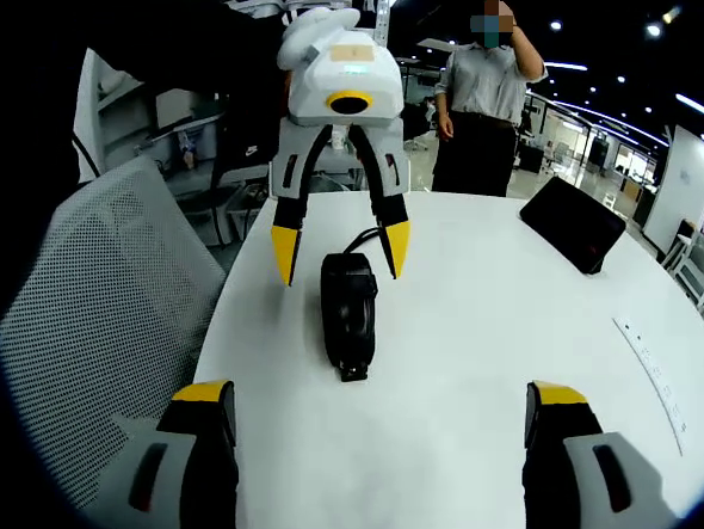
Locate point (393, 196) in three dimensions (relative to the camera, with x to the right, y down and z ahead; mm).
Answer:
(32, -54, 193)

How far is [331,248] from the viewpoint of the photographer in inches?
14.80

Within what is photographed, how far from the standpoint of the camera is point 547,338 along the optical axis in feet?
0.749

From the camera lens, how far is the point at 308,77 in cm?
11.6

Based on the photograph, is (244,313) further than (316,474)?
Yes

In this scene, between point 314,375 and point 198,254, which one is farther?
point 198,254

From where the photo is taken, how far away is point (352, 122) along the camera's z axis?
0.520ft

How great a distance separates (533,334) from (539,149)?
189.28 inches

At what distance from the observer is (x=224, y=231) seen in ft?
4.037

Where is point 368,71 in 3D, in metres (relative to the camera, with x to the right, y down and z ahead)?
(0.007, -0.111, 0.114)

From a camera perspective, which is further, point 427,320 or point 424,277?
point 424,277

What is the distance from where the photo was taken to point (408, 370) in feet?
0.708

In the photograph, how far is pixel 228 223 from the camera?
1231 millimetres

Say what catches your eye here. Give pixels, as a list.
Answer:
- person (482,106)
- tape measure (653,375)

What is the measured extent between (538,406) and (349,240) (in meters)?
0.348

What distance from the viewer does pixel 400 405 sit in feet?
0.619

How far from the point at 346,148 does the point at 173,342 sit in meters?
1.093

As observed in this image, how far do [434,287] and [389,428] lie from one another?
0.186m
